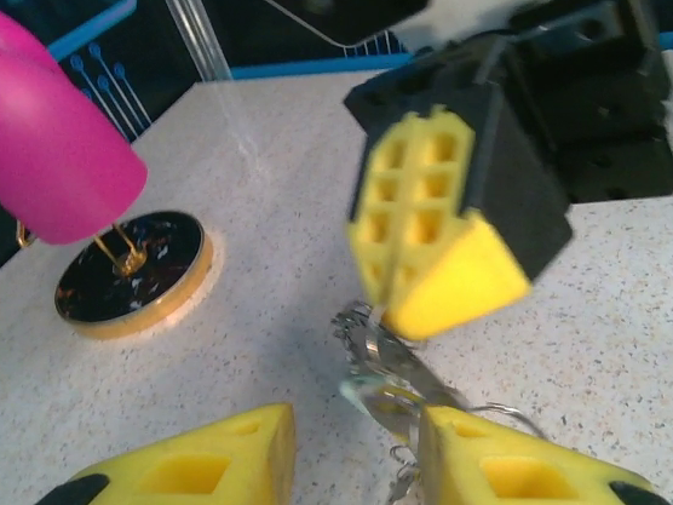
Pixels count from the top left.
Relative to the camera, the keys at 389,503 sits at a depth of 27 centimetres.
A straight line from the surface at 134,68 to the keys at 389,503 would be 70 centimetres long.
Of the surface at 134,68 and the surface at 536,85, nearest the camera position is the surface at 536,85.
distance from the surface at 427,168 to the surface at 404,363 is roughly 6 centimetres
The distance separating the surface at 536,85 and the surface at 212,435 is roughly 13 centimetres.
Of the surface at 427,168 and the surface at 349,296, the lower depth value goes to the surface at 427,168.
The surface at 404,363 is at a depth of 14 centimetres.
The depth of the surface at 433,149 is 14 centimetres.
